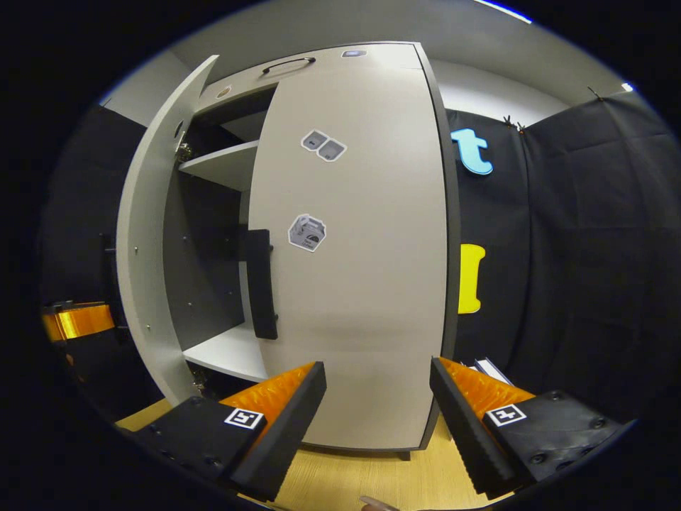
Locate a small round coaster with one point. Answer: This image doesn't seem to have a small round coaster in it.
